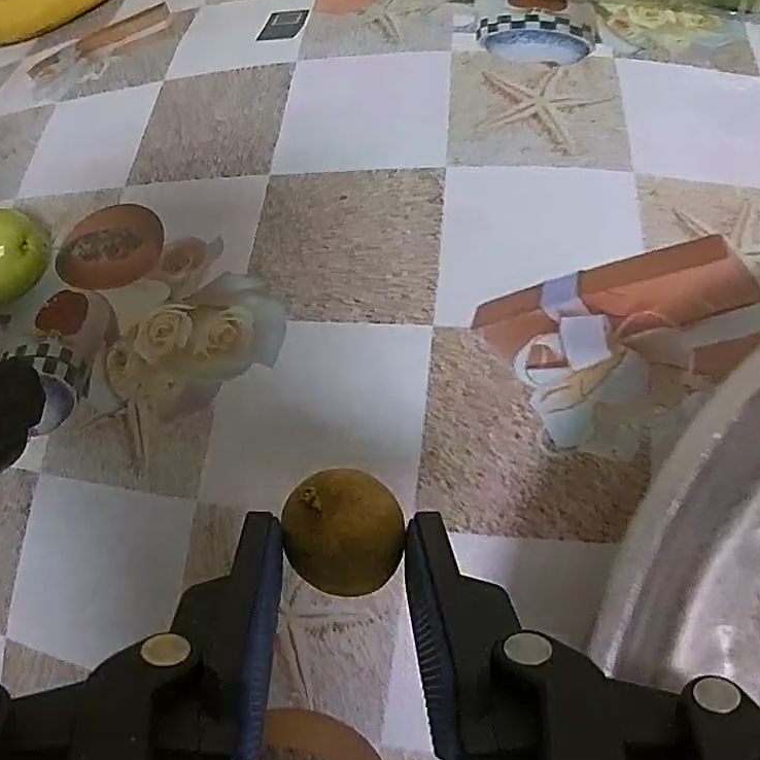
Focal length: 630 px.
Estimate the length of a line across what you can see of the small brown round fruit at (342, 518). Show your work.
True size ≈ 2.6 cm
Edges: (342, 469), (342, 597)
Size in pixels = 597 - 469 = 128 px
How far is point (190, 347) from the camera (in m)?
0.214
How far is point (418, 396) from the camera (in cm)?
18.7
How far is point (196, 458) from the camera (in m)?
0.198
